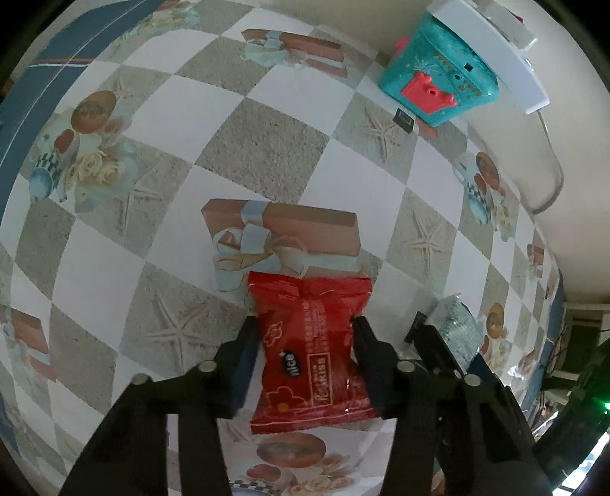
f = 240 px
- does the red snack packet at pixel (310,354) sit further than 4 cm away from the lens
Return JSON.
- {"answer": true}
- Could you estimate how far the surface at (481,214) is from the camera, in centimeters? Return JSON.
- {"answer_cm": 18.7}
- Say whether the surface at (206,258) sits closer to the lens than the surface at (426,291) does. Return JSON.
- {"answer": true}
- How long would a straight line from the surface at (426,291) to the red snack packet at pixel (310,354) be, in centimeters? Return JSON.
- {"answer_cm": 11.2}
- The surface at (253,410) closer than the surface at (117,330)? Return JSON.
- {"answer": false}
